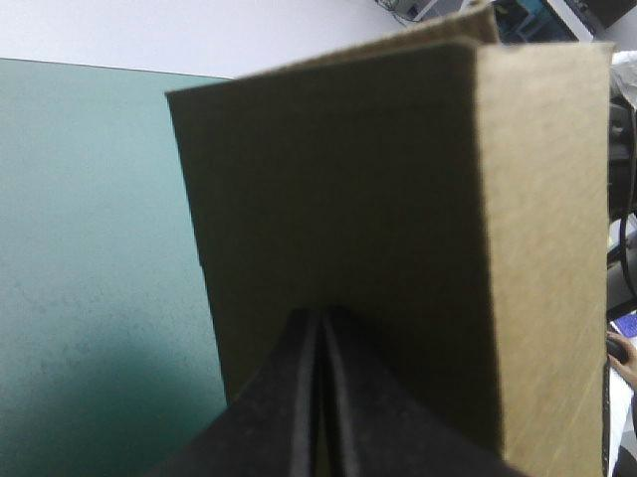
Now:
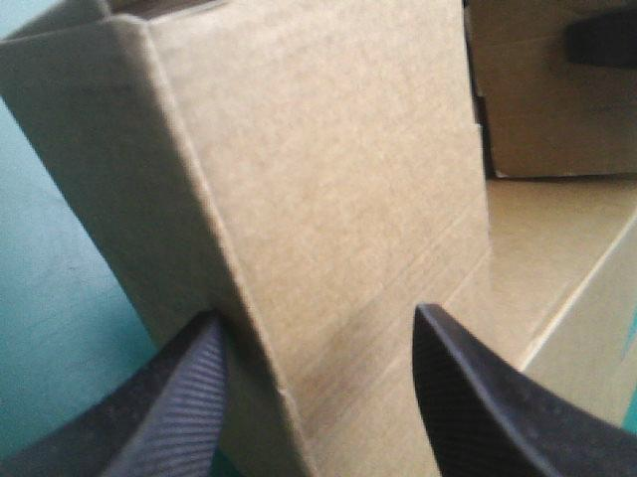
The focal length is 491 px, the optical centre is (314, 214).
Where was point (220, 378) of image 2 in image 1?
on the gripper
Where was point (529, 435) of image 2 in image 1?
on the gripper
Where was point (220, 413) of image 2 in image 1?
on the gripper
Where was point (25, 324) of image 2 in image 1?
out of view
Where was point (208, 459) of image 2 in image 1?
on the gripper
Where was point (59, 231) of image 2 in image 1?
out of view
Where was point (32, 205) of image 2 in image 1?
out of view
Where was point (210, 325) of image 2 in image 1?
on the gripper
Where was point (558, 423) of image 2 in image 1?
on the gripper
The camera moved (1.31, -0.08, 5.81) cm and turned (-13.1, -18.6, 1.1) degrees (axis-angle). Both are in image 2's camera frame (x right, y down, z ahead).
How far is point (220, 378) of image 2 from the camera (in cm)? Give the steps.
Same point in image 1: it moves with the camera, so can't triangulate
Estimated depth ≈ 11.0 cm
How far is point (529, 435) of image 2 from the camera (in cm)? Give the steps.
Same point in image 1: it moves with the camera, so can't triangulate
Estimated depth ≈ 6.6 cm
